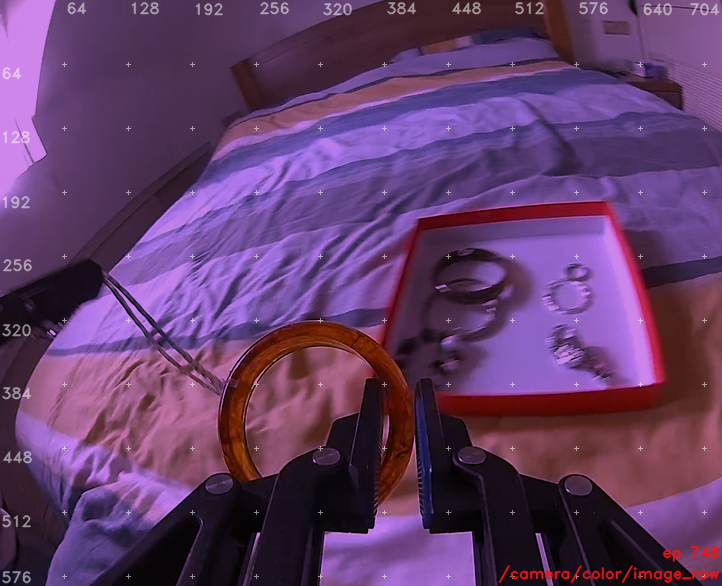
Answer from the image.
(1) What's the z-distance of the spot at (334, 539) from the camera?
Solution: Around 0.179 m.
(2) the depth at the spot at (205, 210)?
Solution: Around 0.913 m.
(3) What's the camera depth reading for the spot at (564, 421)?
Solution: Around 0.189 m.
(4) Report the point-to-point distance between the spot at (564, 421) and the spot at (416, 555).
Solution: Around 0.129 m.
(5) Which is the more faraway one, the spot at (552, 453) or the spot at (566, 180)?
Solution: The spot at (566, 180).
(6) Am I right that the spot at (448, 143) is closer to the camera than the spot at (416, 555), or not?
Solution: No.
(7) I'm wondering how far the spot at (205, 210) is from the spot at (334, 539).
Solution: Around 0.940 m.
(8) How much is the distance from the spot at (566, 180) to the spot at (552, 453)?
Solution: Around 0.335 m.
